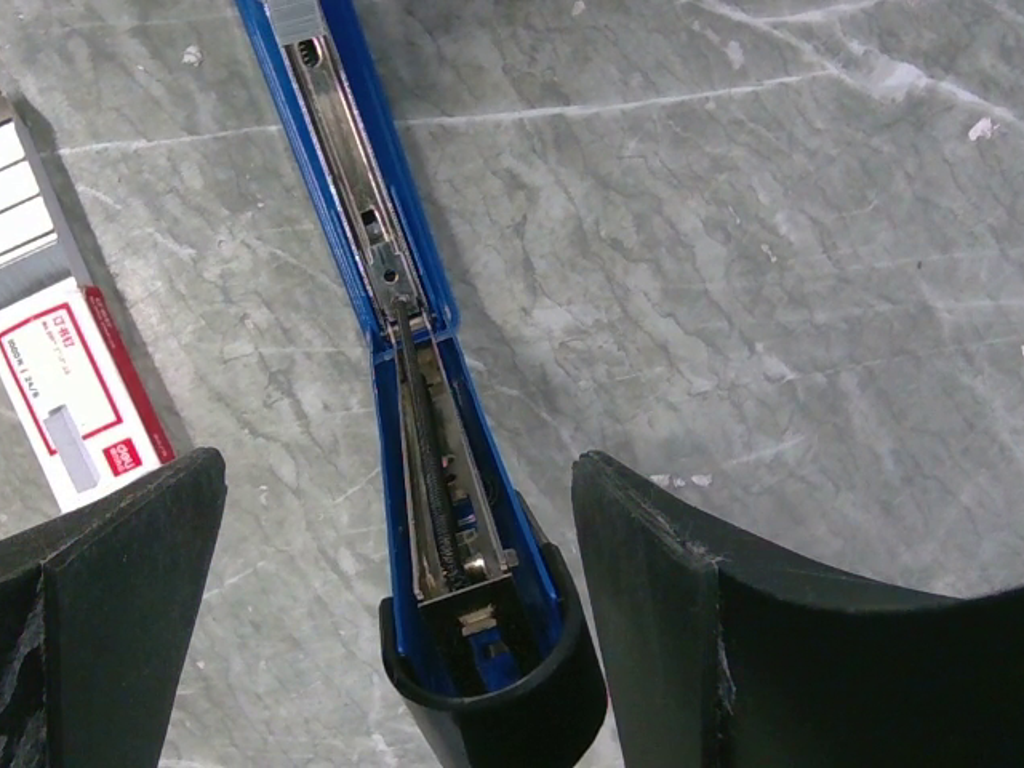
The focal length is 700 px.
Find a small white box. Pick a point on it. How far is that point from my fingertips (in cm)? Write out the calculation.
Where the fingertips would meet: pixel (396, 468), depth ≈ 14.9 cm
Small white box: pixel (55, 344), depth ≈ 22.1 cm
Ahead = object depth - fingertip depth = 22.1 - 14.9 = 7.2 cm
Right of the fingertips ≈ -11.2 cm
Down from the fingertips ≈ -3.0 cm
Distance = √(ahead² + right² + down²) = √(7.2² + (-11.2)² + (-3.0)²) = 13.6 cm
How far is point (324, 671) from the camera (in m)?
0.243
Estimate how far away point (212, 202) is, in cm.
23.6
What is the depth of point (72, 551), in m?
0.089
